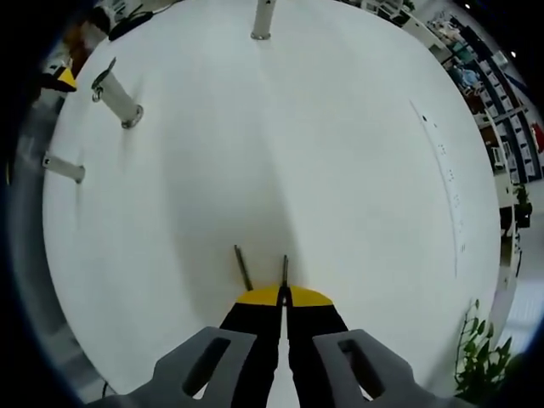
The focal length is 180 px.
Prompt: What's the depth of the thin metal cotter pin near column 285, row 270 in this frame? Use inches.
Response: 4.8 inches

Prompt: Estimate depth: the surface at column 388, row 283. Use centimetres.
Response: 13.8 centimetres

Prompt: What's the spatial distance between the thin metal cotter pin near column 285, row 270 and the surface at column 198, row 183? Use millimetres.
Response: 88 millimetres

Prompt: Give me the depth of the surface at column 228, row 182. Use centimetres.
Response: 12.3 centimetres

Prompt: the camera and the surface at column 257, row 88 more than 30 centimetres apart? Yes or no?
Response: no

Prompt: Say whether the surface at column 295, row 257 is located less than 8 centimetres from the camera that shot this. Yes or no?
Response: no

